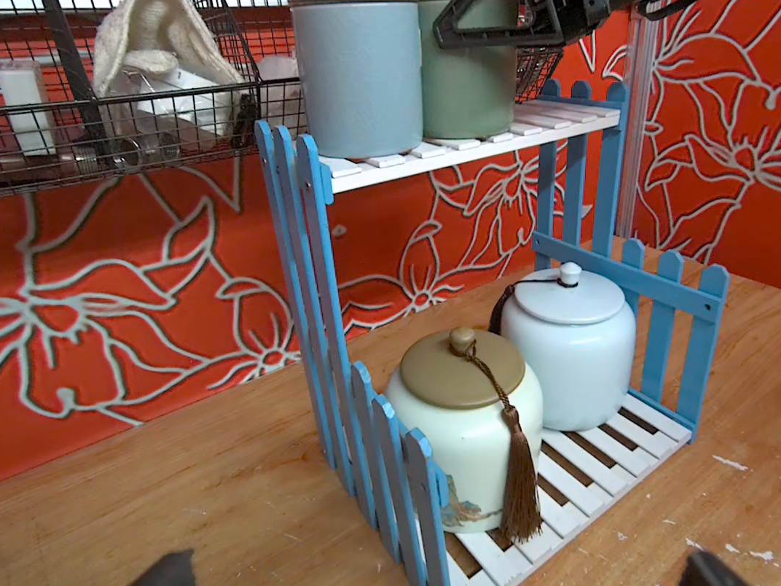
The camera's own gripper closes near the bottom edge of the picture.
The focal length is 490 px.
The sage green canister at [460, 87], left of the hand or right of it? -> right
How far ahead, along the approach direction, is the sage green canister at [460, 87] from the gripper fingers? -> 28.8 cm
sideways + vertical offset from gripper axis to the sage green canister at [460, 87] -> right 2.0 cm and up 5.7 cm
